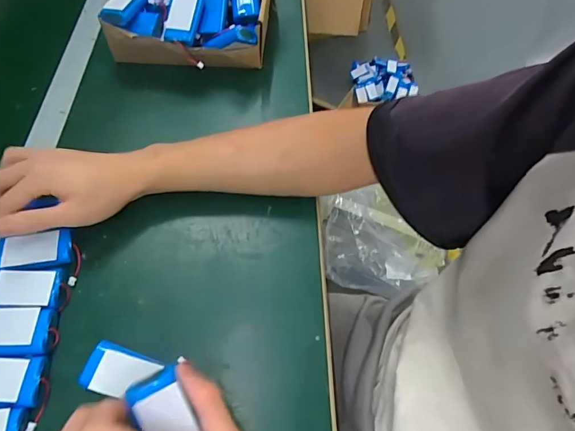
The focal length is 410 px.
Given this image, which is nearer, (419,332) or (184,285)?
(184,285)

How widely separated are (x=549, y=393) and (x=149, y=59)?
518 mm

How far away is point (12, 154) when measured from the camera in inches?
14.64

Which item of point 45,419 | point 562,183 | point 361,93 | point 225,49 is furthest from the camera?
point 361,93

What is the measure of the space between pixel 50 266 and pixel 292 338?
23.1 cm

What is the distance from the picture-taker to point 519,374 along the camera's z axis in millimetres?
296

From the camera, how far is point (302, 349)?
0.36 metres

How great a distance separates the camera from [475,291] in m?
0.38

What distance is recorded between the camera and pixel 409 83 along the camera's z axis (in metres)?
1.35

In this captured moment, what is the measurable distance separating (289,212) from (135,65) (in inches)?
11.95

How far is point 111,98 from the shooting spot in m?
0.51

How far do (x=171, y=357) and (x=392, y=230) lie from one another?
2.077 ft

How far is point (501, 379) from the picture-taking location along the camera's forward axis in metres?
0.32

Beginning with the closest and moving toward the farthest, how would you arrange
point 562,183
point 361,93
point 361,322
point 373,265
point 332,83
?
point 562,183
point 361,322
point 373,265
point 361,93
point 332,83

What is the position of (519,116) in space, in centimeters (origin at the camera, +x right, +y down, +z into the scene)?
(15.8, -6.9, 28.8)

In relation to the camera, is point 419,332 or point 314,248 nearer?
point 314,248

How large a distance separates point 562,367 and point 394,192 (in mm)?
186

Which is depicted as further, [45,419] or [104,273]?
[104,273]

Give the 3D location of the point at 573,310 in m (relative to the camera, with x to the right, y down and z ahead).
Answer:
(0.163, 0.053, 0.253)

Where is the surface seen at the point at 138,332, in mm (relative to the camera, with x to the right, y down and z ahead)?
(-131, 100, 354)

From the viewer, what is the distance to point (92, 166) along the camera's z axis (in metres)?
0.36

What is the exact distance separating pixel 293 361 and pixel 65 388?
189 millimetres

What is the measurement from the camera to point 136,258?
389mm
